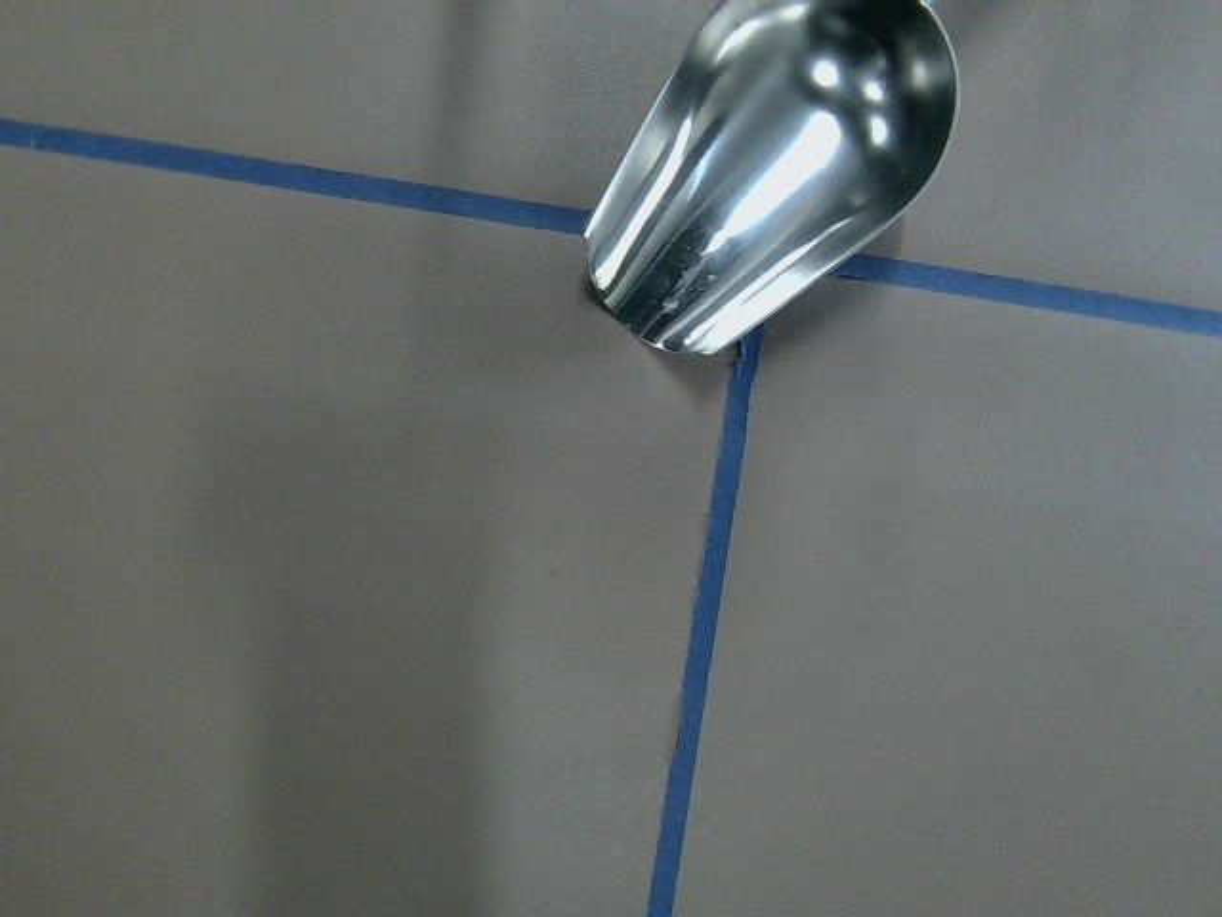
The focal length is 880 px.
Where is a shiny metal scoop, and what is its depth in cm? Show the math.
Pixel: (795, 128)
Edges: (658, 96), (879, 230)
Apparent size = √((879 - 658)² + (230 - 96)²) = 258 px
Actual size ≈ 9.4 cm
Depth = focal length × actual size / apparent size = 880 × 9.4 / 258 = 32.1 cm
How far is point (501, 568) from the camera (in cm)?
35.4
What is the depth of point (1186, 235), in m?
0.36
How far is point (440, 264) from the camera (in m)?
0.35
